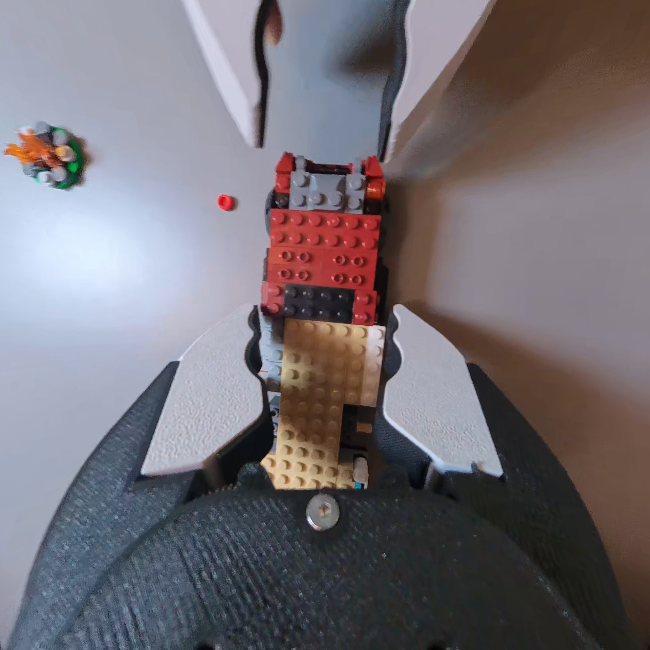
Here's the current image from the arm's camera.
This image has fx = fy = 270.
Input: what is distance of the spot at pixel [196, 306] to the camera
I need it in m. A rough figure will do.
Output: 0.16 metres
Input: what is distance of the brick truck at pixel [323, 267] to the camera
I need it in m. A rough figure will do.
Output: 0.12 metres
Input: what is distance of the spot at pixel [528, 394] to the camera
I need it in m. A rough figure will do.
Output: 0.14 metres
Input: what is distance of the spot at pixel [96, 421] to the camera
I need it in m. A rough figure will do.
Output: 0.17 metres
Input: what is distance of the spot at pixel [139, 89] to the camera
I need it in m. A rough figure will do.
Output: 0.15 metres
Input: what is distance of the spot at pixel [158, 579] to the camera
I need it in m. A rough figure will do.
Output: 0.04 metres
